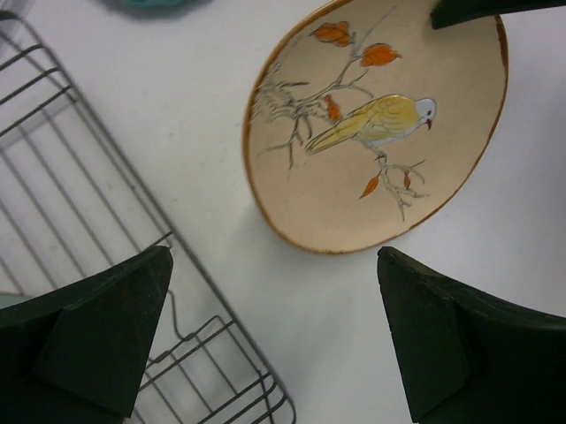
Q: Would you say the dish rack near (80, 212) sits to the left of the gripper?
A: yes
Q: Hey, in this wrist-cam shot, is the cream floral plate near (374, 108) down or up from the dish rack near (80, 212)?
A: up
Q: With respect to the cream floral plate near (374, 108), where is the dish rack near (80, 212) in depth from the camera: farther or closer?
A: farther
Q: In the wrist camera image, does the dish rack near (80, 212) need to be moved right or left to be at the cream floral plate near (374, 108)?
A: right
